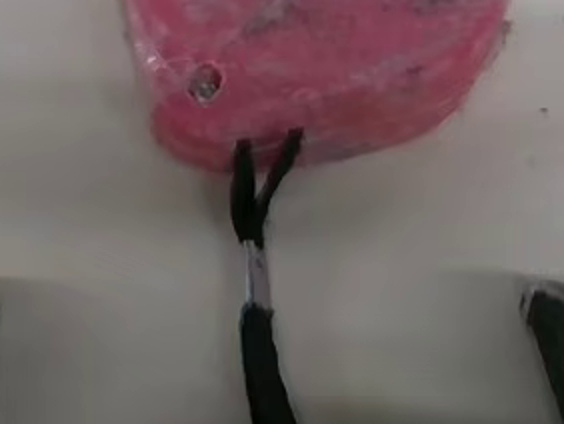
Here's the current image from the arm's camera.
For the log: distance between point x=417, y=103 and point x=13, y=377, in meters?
~0.068 meters
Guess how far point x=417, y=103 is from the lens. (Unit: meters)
Estimated at 0.116 meters.
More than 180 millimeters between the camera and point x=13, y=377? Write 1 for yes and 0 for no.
0
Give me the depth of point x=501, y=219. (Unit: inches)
4.6 inches.
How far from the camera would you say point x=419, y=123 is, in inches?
4.8 inches.
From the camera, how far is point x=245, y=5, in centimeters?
The camera is 11.6 centimeters from point x=245, y=5.
